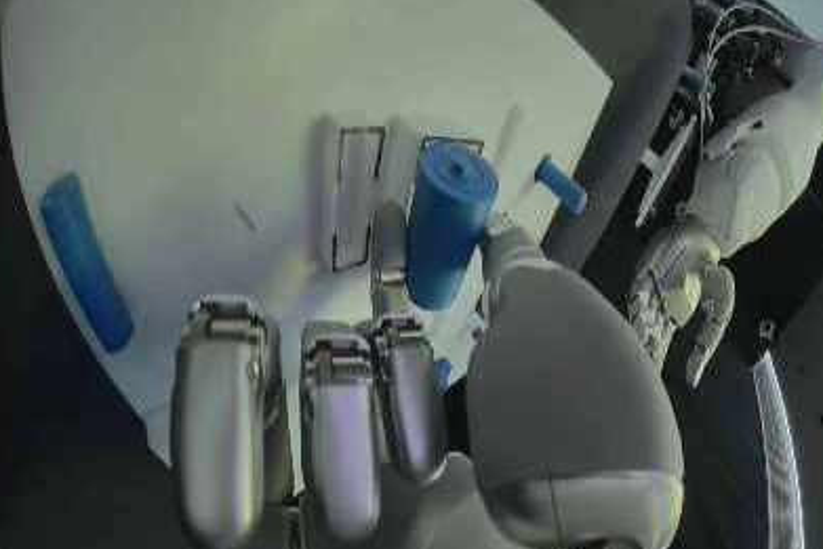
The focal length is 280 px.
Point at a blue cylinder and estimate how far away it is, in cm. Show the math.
Location: (567, 190)
Edge pixels: (539, 163), (584, 208)
Size in the image = √((584 - 539)² + (208 - 163)²) = 64 px
Real size ≈ 4.3 cm
Distance = focal length × real size / size in the image = 280 × 4.3 / 64 = 18.8 cm
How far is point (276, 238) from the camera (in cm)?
10.6
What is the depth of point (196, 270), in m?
0.086
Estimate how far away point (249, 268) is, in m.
0.103
